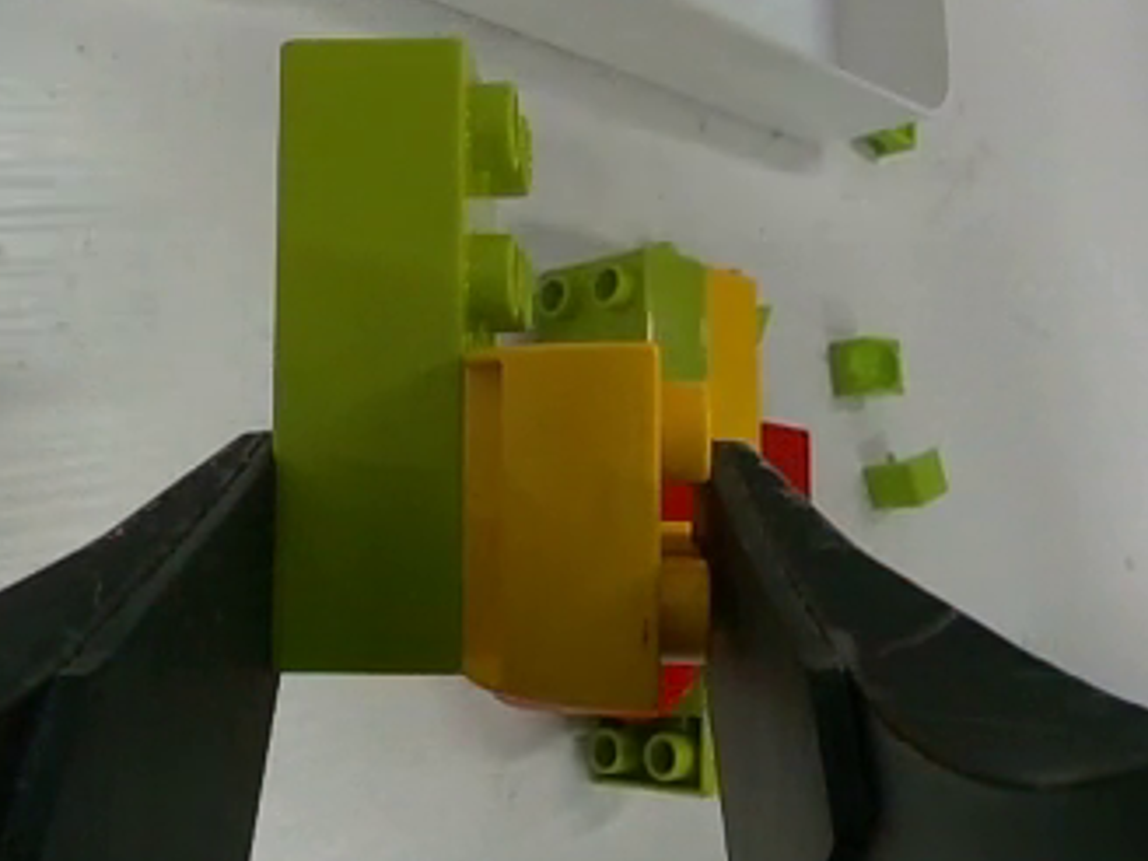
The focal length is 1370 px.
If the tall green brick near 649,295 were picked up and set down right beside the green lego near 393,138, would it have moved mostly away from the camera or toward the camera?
toward the camera
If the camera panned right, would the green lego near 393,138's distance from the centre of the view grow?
yes
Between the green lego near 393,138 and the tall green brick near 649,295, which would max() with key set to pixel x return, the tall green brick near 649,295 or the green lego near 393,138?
the tall green brick
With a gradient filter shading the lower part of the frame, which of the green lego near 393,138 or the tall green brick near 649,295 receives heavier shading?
the tall green brick
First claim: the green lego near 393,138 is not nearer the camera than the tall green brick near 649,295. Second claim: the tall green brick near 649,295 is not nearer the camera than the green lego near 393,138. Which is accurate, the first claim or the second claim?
the second claim
